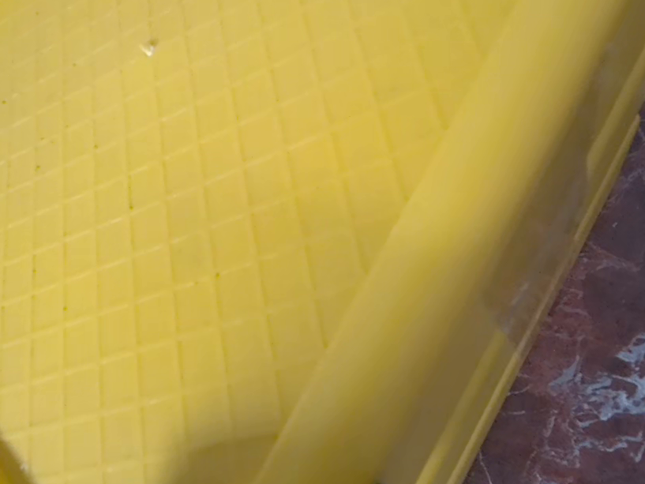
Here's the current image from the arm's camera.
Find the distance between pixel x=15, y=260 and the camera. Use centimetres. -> 13.1 centimetres
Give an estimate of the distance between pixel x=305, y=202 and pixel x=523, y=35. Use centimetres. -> 4.7 centimetres
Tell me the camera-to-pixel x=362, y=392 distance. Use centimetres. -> 8.0 centimetres
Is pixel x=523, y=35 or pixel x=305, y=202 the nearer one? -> Pixel x=523, y=35
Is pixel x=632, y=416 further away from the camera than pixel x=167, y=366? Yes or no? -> Yes
